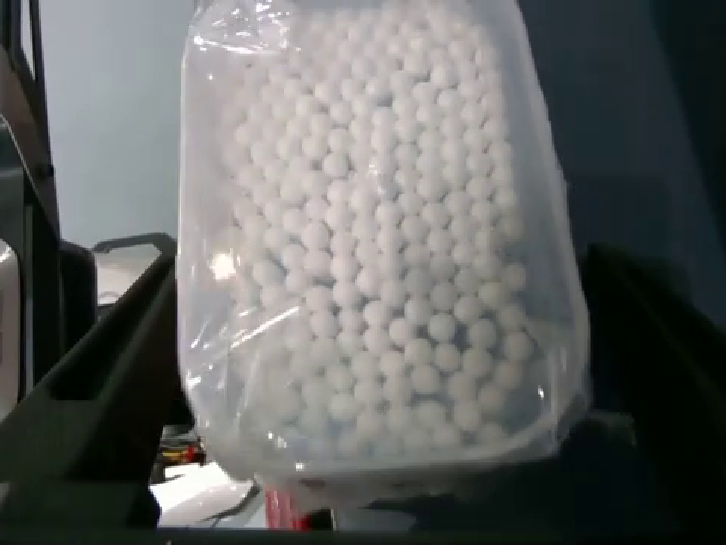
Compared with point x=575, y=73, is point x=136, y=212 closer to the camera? nope
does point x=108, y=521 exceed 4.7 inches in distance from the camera nope
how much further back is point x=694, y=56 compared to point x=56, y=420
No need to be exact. 4 inches
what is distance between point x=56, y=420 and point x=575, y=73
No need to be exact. 7 inches
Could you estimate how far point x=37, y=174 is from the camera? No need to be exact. 13 inches
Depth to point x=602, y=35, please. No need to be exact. 7 inches
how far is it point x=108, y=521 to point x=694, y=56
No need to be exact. 8 inches
